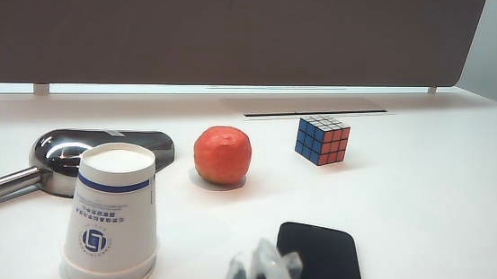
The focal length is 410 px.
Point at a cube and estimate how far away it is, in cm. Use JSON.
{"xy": [321, 135], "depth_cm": 60.1}
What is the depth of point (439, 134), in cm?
85.8
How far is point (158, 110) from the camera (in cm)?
71.1
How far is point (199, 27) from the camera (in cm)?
77.6
